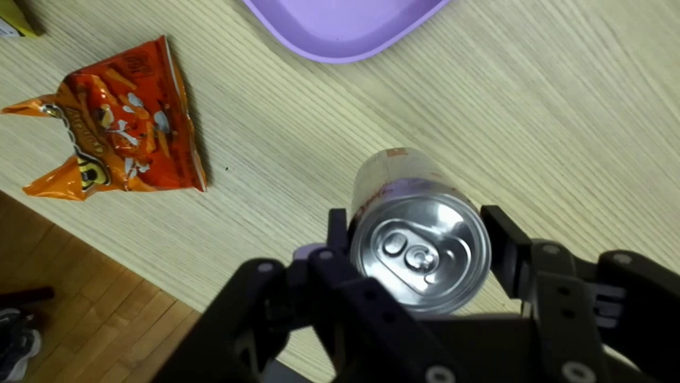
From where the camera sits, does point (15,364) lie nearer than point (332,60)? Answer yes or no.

no

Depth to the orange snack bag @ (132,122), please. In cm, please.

27.4cm, roughly.

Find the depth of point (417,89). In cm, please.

30.8cm, roughly.

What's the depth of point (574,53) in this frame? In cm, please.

30.0cm.

